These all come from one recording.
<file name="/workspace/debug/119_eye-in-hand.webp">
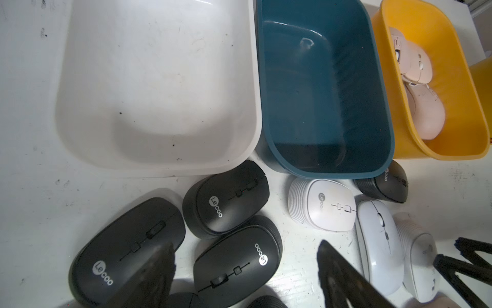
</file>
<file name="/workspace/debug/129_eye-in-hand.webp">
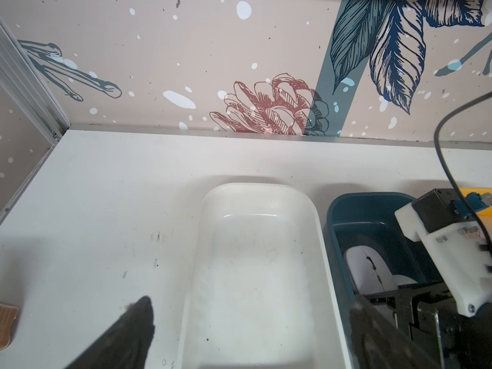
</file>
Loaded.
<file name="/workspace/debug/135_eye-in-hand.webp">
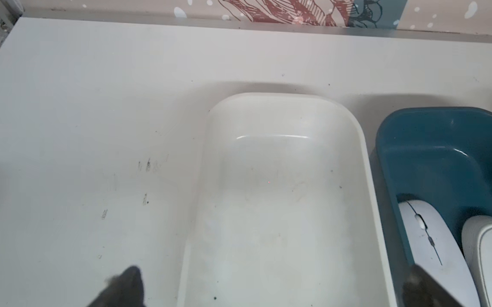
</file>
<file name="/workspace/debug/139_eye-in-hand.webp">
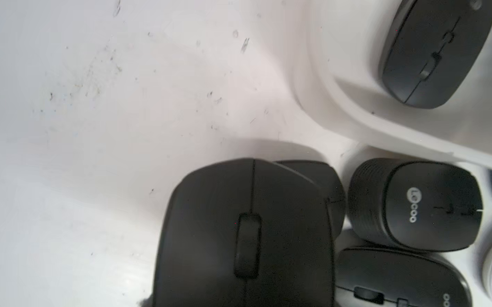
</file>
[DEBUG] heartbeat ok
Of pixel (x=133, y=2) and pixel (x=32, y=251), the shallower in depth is pixel (x=32, y=251).
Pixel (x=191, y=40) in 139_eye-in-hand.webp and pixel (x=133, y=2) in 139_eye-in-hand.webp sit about 5.2 cm from each other.
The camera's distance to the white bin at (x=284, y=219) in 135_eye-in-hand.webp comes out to 31.2 cm.
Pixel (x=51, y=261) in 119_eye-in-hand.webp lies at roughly 15.4 cm from the camera.
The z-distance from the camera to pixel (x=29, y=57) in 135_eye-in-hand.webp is 41.0 cm.
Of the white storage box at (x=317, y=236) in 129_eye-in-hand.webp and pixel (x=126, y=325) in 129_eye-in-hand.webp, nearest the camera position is pixel (x=126, y=325) in 129_eye-in-hand.webp.
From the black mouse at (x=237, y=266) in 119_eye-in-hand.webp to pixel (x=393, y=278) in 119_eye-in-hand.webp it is 21.1 cm.
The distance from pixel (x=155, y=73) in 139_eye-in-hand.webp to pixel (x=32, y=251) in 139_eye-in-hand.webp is 14.8 cm.
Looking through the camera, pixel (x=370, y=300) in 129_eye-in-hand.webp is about 20.9 cm away.
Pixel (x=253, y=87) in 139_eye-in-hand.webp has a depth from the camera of 18.0 cm.
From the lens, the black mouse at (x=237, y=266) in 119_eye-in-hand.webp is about 16.6 cm away.
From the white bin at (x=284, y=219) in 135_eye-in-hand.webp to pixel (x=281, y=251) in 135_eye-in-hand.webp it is 2.9 cm.
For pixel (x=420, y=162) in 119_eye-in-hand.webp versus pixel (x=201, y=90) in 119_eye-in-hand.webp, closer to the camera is pixel (x=201, y=90) in 119_eye-in-hand.webp.
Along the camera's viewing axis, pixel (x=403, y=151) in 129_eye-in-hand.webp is 47.1 cm out.
